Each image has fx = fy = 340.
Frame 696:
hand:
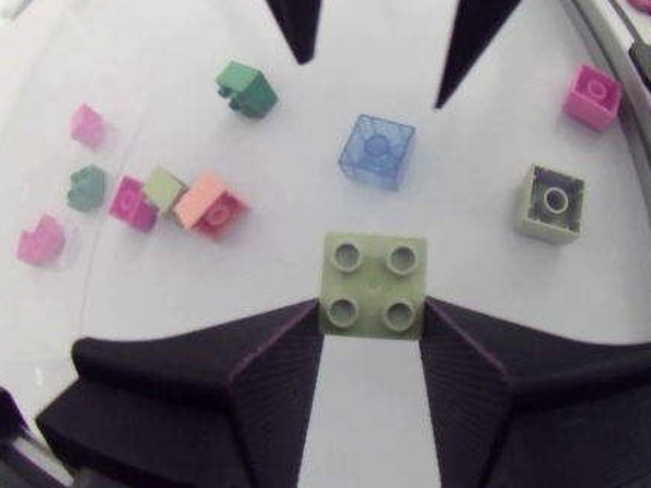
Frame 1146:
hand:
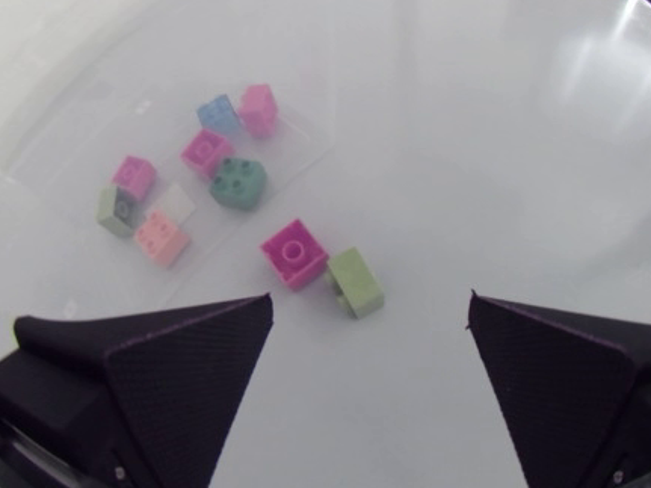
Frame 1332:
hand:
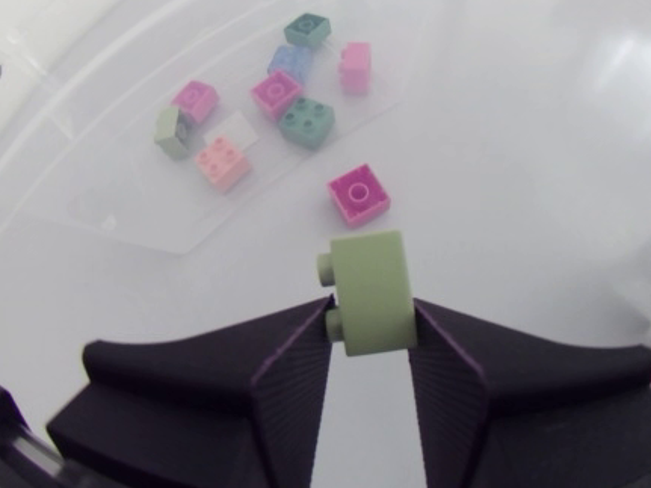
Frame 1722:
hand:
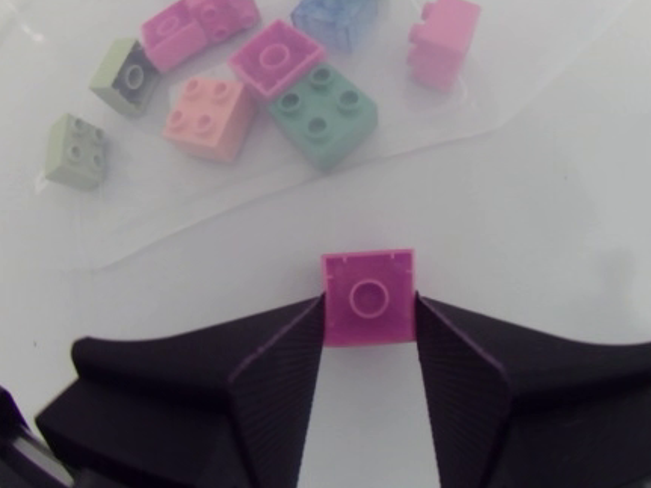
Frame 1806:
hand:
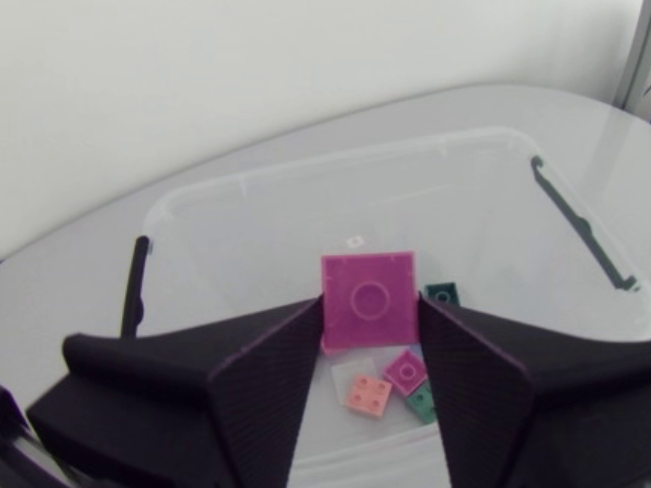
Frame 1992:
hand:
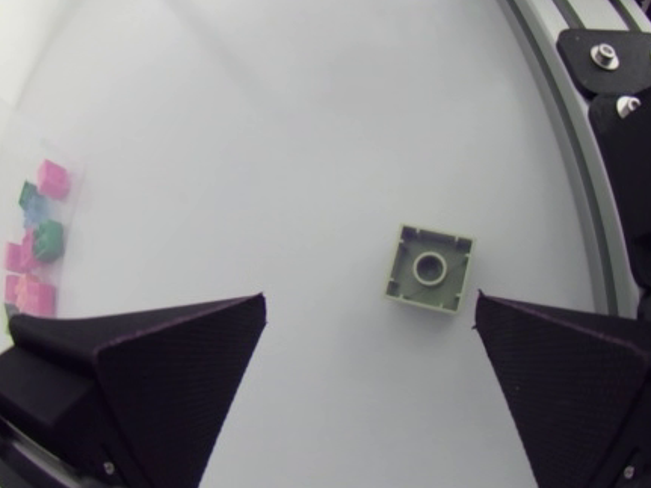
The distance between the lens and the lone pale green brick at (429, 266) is 5.3 inches.
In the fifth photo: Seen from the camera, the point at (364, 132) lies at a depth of 21.3 inches.
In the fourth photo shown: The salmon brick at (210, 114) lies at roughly 5.1 inches from the camera.
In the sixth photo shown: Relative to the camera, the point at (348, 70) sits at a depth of 7.4 inches.
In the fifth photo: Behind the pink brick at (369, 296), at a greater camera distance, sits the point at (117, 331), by 9.8 inches.
